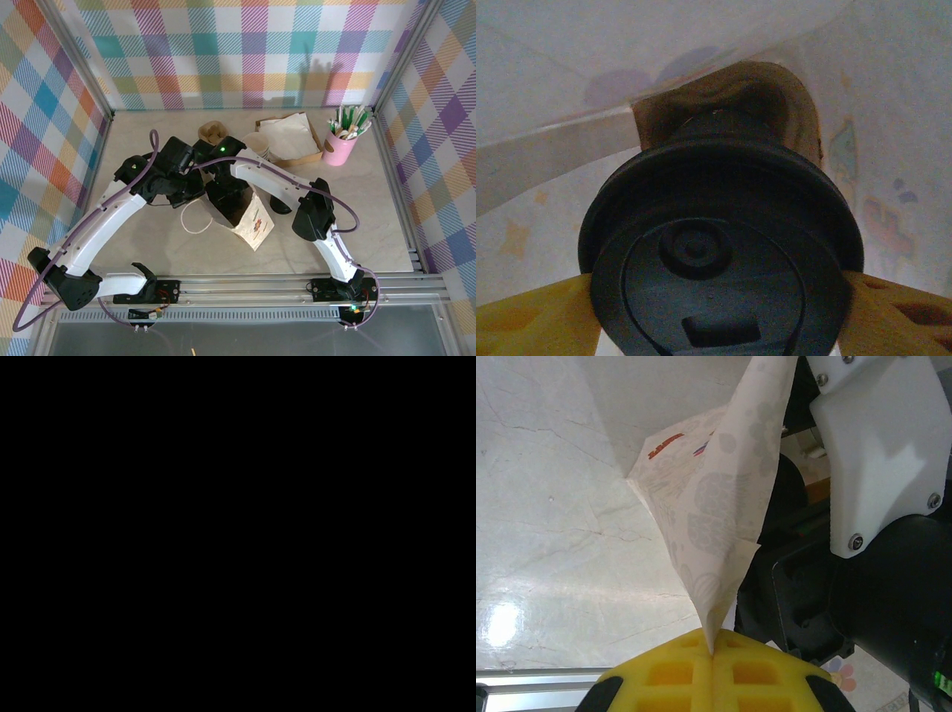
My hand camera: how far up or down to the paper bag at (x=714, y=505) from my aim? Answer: up 4.4 centimeters
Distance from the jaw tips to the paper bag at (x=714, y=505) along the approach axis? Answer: 1.0 centimeters
